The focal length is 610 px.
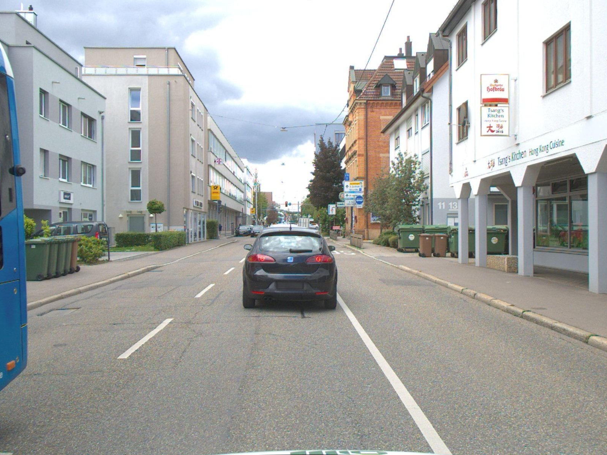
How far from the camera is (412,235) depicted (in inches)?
1297

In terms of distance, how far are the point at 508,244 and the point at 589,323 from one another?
20766 millimetres

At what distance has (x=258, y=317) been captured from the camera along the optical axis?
995 cm

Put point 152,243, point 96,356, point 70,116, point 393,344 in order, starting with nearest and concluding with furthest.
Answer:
point 96,356
point 393,344
point 70,116
point 152,243

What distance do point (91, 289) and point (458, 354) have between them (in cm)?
1067

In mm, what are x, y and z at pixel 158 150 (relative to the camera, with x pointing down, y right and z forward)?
(-5324, -10547, 44453)

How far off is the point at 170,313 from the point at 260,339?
11.1ft

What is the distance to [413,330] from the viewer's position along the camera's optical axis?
29.4ft

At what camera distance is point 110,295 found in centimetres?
1428

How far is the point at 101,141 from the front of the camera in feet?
128

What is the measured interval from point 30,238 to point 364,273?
15164 millimetres

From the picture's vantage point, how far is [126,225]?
146ft

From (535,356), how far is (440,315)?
3.30 meters

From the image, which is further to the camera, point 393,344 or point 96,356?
point 393,344

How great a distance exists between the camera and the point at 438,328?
9143mm

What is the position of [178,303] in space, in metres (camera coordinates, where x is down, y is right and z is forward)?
(1.44, -2.50, 12.32)

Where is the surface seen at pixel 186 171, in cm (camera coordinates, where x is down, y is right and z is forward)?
(-391, -863, 4531)

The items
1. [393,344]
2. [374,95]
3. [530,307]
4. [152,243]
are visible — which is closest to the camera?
[393,344]

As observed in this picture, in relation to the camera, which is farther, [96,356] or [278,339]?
[278,339]

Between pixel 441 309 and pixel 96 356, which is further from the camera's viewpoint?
pixel 441 309

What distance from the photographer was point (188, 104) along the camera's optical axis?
4623 centimetres

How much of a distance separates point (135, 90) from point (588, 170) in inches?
1474

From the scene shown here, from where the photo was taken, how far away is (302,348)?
24.9ft
